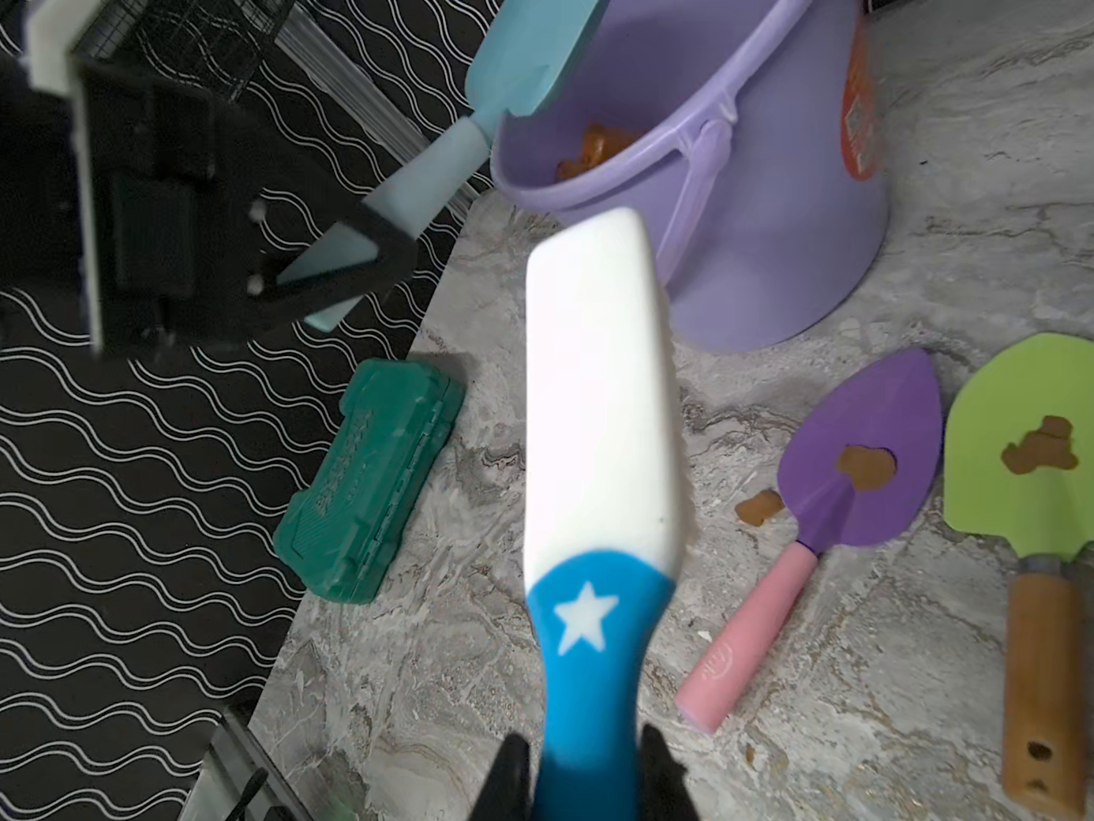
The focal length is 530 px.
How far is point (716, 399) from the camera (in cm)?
37.2
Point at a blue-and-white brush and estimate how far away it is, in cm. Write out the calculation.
Location: (593, 393)
Edges: (524, 576), (676, 581)
Apparent span = √((676 − 524)² + (581 − 576)²) = 152 px
Physical span ≈ 3.0 cm
Distance from the camera = focal length × physical span / apparent span = 530 × 3.0 / 152 = 10.5 cm
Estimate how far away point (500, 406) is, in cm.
53.1
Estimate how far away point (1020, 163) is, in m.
0.302
